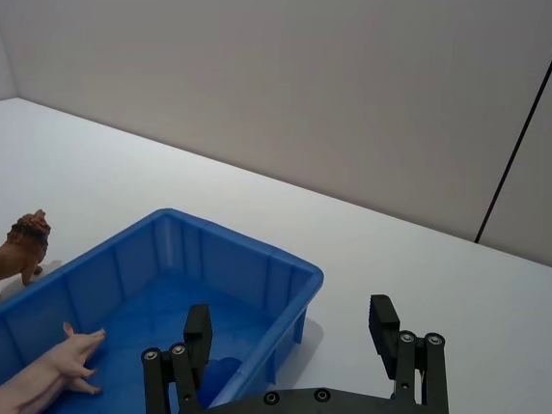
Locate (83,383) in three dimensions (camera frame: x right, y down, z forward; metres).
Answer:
(-0.140, 0.129, 0.273)

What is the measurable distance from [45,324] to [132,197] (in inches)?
10.34

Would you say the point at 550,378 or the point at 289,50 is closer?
the point at 550,378

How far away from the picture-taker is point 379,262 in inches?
17.39

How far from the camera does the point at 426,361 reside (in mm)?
142

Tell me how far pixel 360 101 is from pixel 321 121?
6.2 cm

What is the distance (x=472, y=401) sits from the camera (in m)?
0.30

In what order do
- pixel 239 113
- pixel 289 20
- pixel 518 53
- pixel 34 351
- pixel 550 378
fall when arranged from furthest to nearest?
pixel 239 113 → pixel 289 20 → pixel 518 53 → pixel 550 378 → pixel 34 351

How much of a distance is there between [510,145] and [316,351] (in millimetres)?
324

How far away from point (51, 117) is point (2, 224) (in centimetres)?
39.1

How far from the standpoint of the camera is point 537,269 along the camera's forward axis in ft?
1.48

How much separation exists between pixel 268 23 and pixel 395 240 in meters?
0.33

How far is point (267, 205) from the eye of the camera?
533 millimetres

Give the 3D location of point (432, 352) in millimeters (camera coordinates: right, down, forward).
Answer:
(60, 56, 143)

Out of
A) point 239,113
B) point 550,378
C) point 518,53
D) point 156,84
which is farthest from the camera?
point 156,84

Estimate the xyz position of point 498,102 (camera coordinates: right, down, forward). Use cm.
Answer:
(24.8, -11.6, 42.0)

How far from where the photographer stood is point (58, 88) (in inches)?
30.78

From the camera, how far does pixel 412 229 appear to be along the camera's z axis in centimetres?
50.9

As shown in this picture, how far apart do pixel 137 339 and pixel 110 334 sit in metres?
0.02

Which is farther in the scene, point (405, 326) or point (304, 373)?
point (405, 326)

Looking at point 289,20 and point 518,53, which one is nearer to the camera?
point 518,53

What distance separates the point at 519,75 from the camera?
15.74 inches

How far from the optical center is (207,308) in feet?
0.56
